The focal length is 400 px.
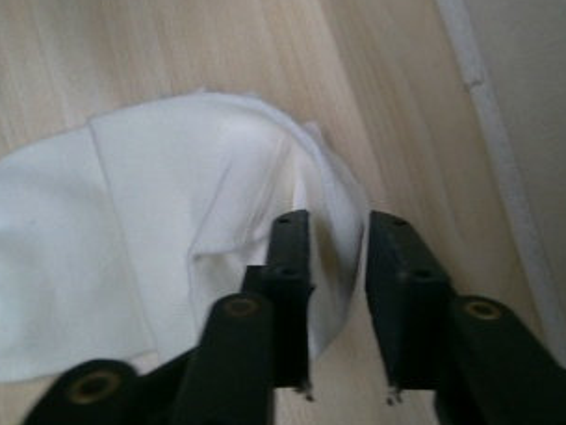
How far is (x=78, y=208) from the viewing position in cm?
14.5

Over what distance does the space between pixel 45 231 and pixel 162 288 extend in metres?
0.05

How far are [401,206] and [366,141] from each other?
0.03 m

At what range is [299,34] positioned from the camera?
143 mm

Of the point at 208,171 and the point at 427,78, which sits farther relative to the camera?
the point at 427,78

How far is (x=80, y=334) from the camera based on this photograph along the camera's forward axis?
0.14 m

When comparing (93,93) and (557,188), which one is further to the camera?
(93,93)

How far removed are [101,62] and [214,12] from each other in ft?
0.15

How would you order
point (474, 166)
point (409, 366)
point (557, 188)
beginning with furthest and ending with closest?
point (474, 166) → point (557, 188) → point (409, 366)

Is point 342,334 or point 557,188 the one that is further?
point 342,334

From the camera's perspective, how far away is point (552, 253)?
12.2 centimetres

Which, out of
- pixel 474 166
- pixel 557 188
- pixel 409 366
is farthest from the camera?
pixel 474 166

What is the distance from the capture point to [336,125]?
141mm

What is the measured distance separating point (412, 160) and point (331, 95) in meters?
0.04

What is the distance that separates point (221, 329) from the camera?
64 millimetres

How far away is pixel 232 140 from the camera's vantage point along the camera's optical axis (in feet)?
0.38

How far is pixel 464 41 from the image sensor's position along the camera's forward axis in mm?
133

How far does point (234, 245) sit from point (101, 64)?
89 mm

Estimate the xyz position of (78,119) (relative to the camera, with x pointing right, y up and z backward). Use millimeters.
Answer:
(-74, 34, -149)

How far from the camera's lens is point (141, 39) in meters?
0.15

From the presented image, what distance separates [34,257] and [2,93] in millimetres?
64

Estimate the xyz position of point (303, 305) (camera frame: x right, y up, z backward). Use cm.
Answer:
(0.4, -1.7, -7.2)

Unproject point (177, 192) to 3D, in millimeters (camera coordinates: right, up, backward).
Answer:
(-31, 6, -121)
